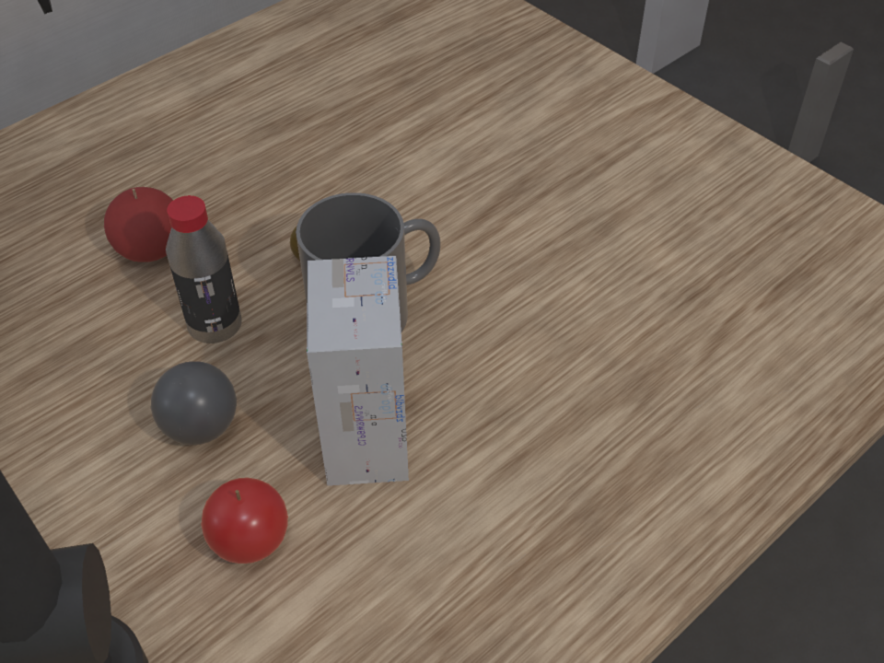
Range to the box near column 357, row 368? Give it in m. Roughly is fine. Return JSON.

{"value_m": 0.73}

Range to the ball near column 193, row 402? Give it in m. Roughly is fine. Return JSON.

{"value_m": 0.82}

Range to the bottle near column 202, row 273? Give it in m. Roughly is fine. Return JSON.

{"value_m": 0.87}

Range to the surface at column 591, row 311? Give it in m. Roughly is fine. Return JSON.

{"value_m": 0.96}

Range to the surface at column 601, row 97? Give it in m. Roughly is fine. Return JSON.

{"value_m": 1.17}

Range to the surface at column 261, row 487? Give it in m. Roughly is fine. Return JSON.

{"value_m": 0.77}

